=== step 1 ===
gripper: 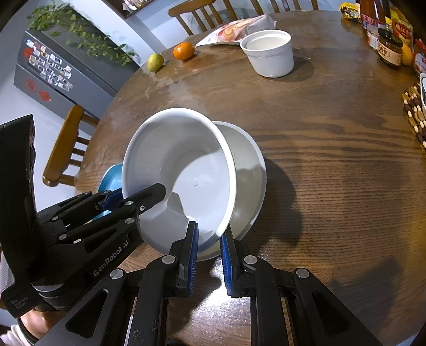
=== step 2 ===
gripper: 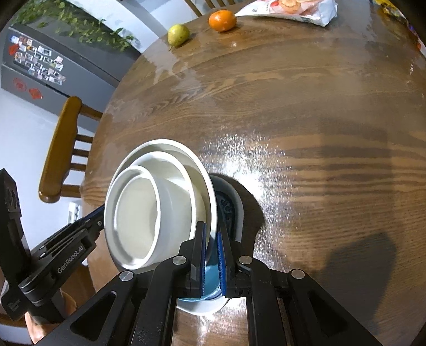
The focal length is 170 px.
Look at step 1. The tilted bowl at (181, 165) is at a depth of 6.8 inches.
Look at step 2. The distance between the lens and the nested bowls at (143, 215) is 6.0 inches.
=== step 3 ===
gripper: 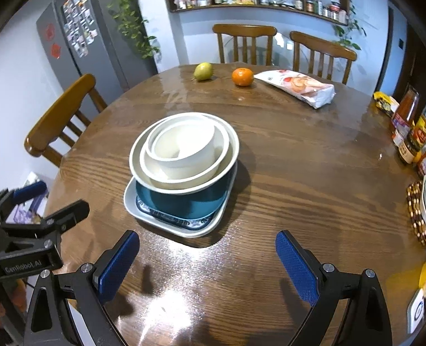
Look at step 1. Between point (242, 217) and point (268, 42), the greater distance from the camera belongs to point (268, 42).
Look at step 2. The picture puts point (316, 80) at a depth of 6.6 inches.
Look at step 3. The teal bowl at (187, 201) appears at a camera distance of 8.5 inches.
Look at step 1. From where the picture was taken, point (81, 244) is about 2.8 inches away.
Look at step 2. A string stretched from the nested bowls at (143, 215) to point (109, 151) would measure 10.8 inches.
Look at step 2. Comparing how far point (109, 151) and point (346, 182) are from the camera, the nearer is point (346, 182).
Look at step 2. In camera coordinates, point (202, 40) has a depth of 12.4 inches.
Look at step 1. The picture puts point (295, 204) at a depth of 6.3 inches.
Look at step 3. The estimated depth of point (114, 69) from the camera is 35.4 inches.
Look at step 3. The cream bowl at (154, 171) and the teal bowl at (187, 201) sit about 2.3 inches from each other.
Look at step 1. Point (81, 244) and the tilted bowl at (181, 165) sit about 4.8 inches from each other.
